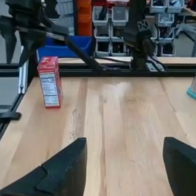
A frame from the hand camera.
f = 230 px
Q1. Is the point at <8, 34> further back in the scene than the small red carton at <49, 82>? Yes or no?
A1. No

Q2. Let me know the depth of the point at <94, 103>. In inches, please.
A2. 25.0 in

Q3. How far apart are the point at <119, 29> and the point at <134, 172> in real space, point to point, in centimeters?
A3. 218.5 cm

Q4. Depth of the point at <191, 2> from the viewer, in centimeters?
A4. 226.3 cm

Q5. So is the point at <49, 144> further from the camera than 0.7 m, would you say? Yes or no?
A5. No

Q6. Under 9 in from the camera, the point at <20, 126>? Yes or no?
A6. No

